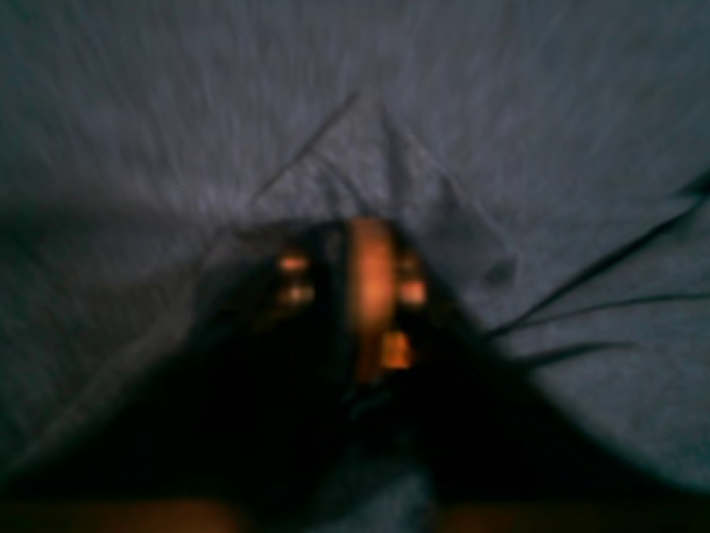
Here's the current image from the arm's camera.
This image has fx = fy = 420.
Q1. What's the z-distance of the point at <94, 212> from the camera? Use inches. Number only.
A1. 4.4

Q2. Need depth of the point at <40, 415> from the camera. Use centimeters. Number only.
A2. 12.3

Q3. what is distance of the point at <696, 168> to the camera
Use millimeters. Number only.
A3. 131

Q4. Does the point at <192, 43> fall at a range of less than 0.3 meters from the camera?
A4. Yep.

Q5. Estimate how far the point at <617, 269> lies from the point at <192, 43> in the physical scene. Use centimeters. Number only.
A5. 14.2

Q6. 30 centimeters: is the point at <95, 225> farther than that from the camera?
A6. Nope.

